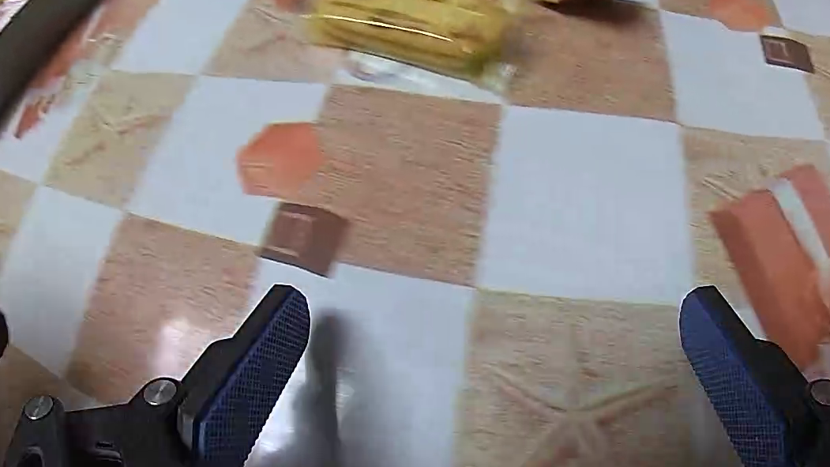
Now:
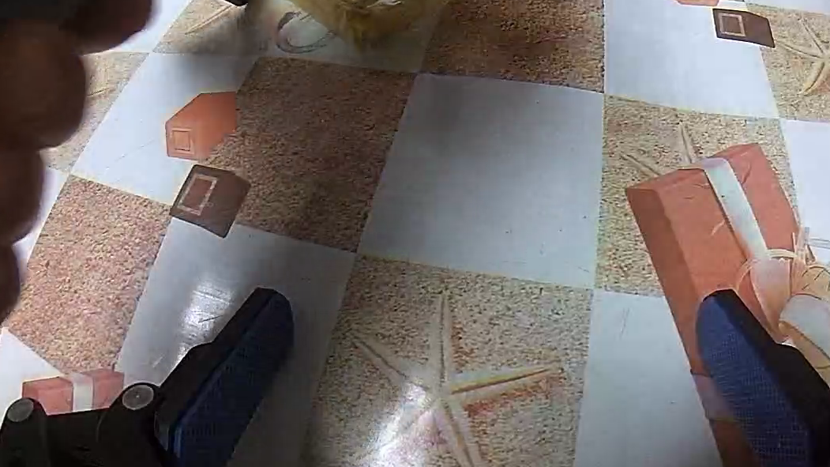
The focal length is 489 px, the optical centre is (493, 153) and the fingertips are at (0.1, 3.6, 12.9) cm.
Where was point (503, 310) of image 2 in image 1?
[620, 331]
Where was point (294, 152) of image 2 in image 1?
[390, 187]
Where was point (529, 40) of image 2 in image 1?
[604, 71]
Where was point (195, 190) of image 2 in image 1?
[285, 229]
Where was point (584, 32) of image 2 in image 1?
[652, 62]
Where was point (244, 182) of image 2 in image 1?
[341, 219]
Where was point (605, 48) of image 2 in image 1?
[672, 78]
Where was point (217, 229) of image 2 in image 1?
[318, 269]
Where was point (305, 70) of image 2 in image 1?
[385, 100]
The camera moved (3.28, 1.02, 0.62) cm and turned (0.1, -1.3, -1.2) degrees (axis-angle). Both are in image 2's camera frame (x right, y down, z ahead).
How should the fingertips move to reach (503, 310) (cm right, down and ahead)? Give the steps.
In image 1: (620, 331)
Lens distortion: too large to triangulate
Estimated depth ≈ 11.2 cm
Right of the camera = (x - centre x) * depth / focal length = (503 - 493) * 11.2 / 489 = 0.2 cm
Down from the camera = (y - centre y) * depth / focal length = (310 - 153) * 11.2 / 489 = 3.6 cm
Offset = (right, down, depth) - fingertips = (0.2, 3.6, 11.2) - (0.1, 3.6, 12.9) = (0.1, 0.0, -1.7) cm
Between the fingers? yes
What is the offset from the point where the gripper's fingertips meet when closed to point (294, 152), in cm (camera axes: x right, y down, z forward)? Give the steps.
In image 1: (390, 187)
Lens distortion: too large to triangulate
Estimated depth ≈ 14.0 cm
Right of the camera ≈ -6.1 cm
Down from the camera ≈ -0.1 cm
Offset = (right, down, depth) - fingertips = (-6.1, -0.1, 14.0) - (0.1, 3.6, 12.9) = (-6.2, -3.7, 1.1) cm
Between the fingers? no
